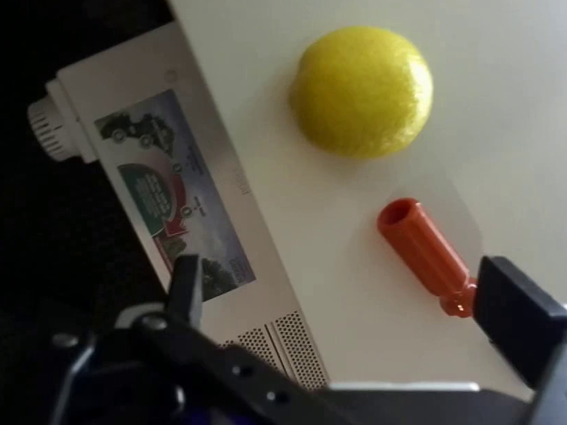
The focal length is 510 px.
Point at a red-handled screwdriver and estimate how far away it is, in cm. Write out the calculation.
Position in the image: (423, 257)
Edges: (413, 273), (450, 244)
Size in the image = sqrt((450 - 413)**2 + (273 - 244)**2) = 47 px
Actual size ~ 2.7 cm
Depth = focal length * actual size / size in the image = 510 * 2.7 / 47 = 29.3 cm
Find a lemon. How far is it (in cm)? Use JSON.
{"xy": [365, 92], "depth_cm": 25.2}
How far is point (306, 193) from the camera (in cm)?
30.6
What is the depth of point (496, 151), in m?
0.308
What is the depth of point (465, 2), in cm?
28.2
